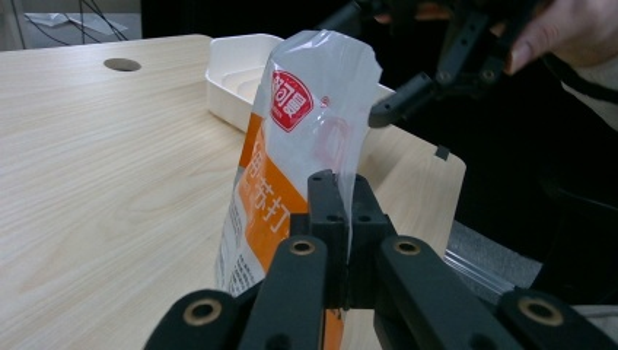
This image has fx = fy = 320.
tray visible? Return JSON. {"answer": true}
